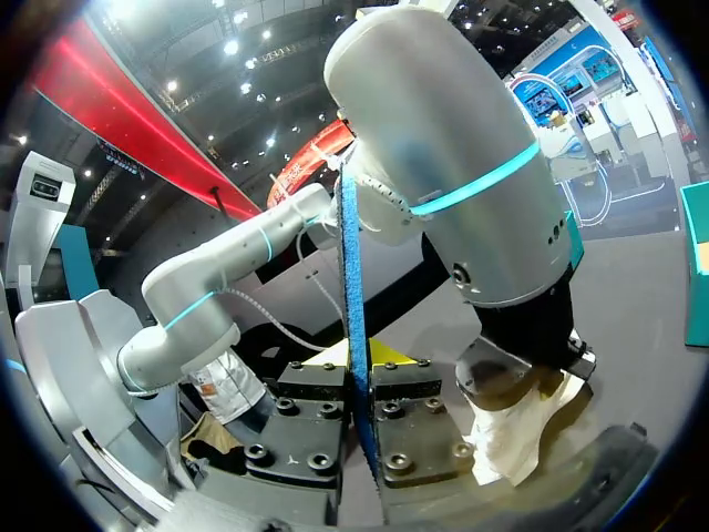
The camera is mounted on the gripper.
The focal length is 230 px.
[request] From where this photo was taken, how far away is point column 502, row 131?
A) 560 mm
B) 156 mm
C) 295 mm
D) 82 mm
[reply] D
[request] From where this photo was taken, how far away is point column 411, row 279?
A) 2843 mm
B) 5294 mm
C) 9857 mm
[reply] A
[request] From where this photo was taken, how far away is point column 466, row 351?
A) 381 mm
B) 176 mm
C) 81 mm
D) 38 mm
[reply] B
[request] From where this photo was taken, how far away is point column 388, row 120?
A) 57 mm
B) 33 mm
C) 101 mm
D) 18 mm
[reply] C
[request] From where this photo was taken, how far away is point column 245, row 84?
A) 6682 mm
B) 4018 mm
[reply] B
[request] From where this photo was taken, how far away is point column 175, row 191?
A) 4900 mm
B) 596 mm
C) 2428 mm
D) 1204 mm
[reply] A
